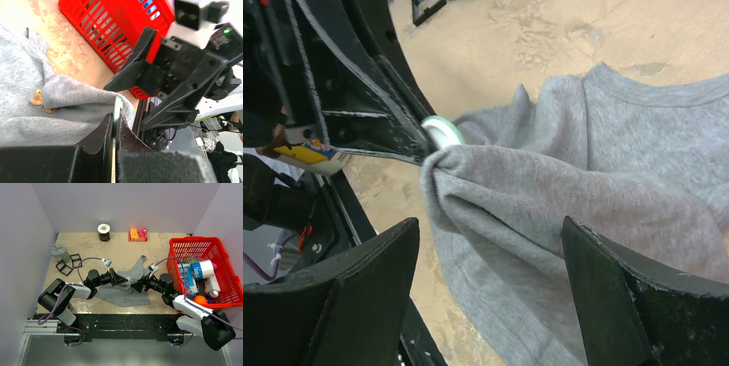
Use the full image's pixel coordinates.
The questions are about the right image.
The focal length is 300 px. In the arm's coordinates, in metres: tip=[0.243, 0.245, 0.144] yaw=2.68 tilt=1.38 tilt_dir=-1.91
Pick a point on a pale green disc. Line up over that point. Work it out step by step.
Pale green disc: pixel (442, 130)
Going straight down, the gripper lands at: (489, 223)
Error right in the picture: about -0.006 m
Error up in the picture: about 0.038 m
Picture right, in the arm's axes = (cos(yaw), sin(yaw)) = (cos(2.68), sin(2.68)) = (-0.895, 0.445)
Picture up, in the arm's axes = (-sin(yaw), cos(yaw)) = (-0.445, -0.895)
Move = error right * picture right + error up * picture up = -0.006 * (-0.895, 0.445) + 0.038 * (-0.445, -0.895) = (-0.012, -0.037) m
Goal = tip + move = (0.243, 0.245) + (-0.012, -0.037) = (0.231, 0.208) m
Distance to move = sqrt((-0.012)^2 + (-0.037)^2) = 0.039 m
Lined up to begin with (within 0.02 m)? 0.039 >= 0.02, so no
